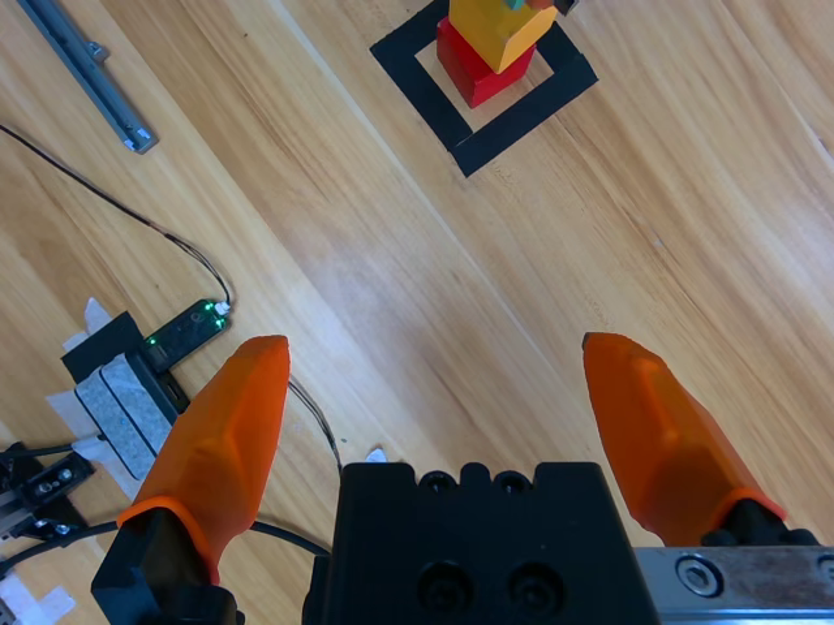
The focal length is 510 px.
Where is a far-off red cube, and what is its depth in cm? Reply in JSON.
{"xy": [473, 77], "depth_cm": 28.1}
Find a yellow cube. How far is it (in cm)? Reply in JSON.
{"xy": [502, 33], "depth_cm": 24.0}
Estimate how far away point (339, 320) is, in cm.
33.0
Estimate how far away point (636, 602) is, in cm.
6.4
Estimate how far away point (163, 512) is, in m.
0.08
